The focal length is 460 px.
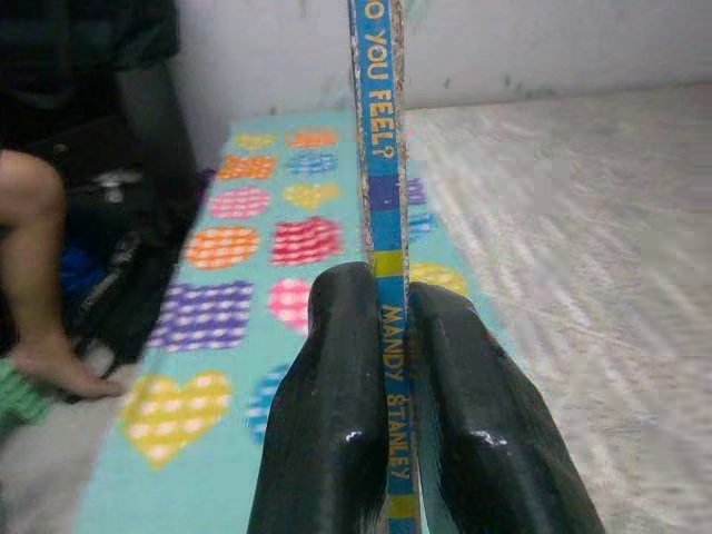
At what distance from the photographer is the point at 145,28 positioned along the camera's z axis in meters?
0.884

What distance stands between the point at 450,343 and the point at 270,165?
3.312ft

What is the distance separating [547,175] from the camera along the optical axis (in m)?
0.929

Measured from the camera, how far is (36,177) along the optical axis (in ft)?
2.640

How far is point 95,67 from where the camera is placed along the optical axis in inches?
34.03

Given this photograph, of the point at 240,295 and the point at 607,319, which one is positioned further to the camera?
the point at 240,295

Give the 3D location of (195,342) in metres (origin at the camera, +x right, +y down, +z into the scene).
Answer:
(-0.216, 0.096, 0.585)

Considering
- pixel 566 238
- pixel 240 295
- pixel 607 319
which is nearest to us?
pixel 607 319

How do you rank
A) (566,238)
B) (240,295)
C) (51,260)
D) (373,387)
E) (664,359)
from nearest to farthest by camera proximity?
(373,387) < (664,359) < (240,295) < (566,238) < (51,260)

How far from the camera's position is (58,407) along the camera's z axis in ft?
3.268

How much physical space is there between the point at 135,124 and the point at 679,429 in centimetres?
105.0

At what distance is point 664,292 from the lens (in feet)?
2.033

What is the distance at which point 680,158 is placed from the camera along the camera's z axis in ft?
3.170

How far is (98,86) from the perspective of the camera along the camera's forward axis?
0.891 m

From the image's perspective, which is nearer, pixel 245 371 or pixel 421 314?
pixel 421 314

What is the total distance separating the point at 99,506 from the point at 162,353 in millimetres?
187

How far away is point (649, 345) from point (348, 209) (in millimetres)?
522

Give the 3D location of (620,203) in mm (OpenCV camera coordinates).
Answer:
(472, -120, 825)

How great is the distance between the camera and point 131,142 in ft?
3.174

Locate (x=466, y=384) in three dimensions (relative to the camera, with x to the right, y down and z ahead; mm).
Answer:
(15, 16, 64)

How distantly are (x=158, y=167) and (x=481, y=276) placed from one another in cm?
80.8

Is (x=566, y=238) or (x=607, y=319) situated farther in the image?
(x=566, y=238)

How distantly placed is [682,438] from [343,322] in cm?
51.7
